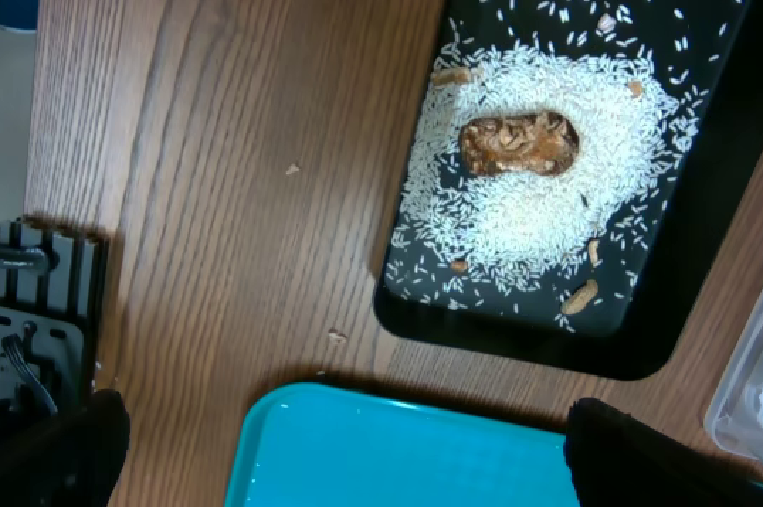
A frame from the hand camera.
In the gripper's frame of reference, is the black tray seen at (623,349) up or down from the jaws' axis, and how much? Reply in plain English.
The gripper should go 4.7 in down.
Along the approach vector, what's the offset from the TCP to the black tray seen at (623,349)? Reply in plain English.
The black tray: 7.0 in.
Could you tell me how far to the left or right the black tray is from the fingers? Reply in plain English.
I'd say 7.2 in right.
